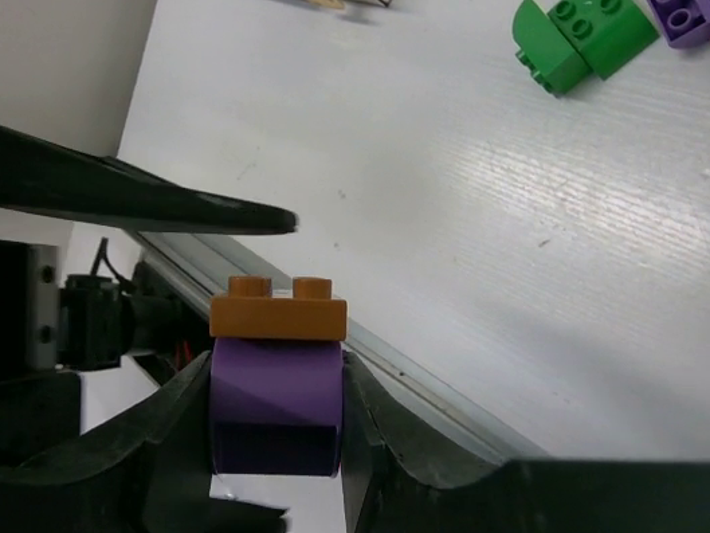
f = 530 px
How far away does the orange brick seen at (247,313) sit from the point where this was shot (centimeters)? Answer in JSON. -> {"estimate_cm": 12.5}
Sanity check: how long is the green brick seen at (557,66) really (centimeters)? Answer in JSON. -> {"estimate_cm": 5.2}
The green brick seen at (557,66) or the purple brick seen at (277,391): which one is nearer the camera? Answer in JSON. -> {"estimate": "purple brick"}
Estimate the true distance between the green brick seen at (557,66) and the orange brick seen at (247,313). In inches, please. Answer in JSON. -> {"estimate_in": 10.0}
